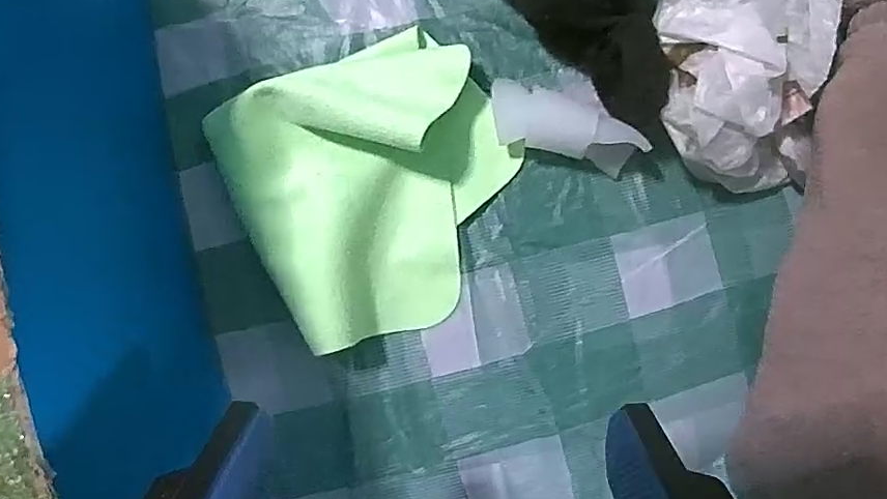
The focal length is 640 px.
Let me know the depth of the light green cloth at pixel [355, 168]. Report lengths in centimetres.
20.2 cm
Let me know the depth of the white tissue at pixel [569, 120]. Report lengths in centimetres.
19.6 cm
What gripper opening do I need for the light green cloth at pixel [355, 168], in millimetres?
88 mm
